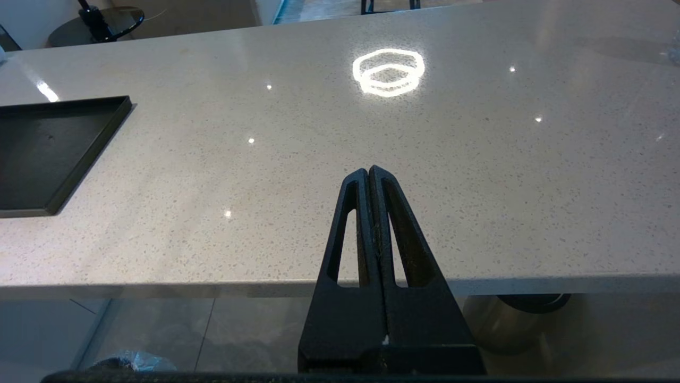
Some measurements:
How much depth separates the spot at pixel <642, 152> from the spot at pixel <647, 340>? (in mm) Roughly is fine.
about 281 mm
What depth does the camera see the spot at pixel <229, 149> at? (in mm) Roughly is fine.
about 475 mm
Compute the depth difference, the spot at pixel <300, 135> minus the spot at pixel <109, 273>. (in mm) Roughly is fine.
about 113 mm
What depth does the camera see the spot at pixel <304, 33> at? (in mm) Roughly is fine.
about 682 mm
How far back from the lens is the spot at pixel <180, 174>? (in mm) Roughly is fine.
about 452 mm
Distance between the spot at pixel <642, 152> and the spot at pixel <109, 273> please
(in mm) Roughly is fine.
about 607 mm
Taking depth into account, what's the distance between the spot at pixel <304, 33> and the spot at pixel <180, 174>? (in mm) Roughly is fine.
about 398 mm
